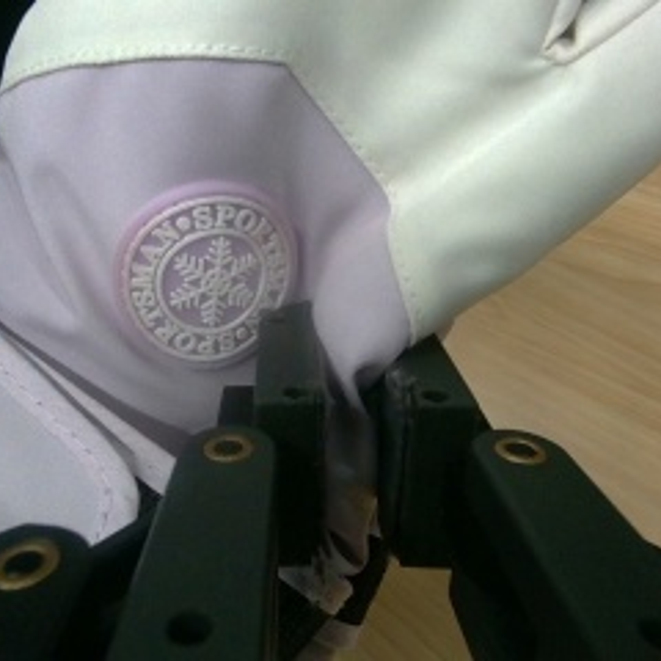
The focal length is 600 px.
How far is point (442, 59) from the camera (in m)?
0.08
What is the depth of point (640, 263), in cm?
32.1
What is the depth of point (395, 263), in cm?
8.4
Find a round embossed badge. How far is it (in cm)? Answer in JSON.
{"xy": [210, 254], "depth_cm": 8.4}
